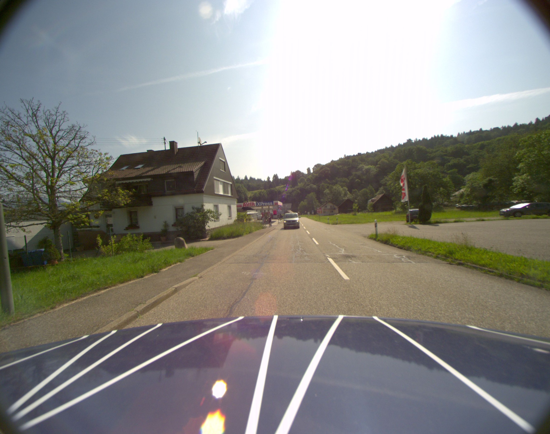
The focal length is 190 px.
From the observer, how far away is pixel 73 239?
70.0 feet

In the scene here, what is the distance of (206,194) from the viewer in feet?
59.8

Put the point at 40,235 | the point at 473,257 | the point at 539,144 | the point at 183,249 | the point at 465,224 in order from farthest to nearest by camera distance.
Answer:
1. the point at 539,144
2. the point at 40,235
3. the point at 465,224
4. the point at 183,249
5. the point at 473,257

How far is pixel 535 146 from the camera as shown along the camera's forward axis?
103 feet

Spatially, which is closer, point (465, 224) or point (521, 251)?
point (521, 251)

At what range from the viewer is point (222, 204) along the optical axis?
22.5 metres

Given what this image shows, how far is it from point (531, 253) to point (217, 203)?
2111 cm

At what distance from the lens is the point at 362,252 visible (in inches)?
347

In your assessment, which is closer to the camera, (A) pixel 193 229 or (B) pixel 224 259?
(B) pixel 224 259

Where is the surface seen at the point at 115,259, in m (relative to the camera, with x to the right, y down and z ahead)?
(-7.12, 1.80, 8.57)

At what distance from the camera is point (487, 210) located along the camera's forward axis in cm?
3508

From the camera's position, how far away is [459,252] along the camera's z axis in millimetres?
6516

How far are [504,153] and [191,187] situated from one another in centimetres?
5715

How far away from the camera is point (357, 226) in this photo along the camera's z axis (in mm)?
23021

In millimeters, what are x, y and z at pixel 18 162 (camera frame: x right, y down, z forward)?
(-12648, -2784, 9487)

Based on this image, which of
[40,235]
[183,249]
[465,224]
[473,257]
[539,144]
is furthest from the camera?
[539,144]

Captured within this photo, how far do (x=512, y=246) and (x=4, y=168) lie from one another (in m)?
20.7

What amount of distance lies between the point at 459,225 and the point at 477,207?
34223 millimetres

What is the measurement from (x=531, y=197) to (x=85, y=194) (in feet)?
192

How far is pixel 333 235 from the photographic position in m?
15.3

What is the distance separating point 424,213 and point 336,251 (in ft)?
47.2

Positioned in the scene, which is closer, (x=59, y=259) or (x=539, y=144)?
(x=59, y=259)

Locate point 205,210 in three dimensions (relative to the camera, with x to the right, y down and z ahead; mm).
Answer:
(-6714, -808, 18447)
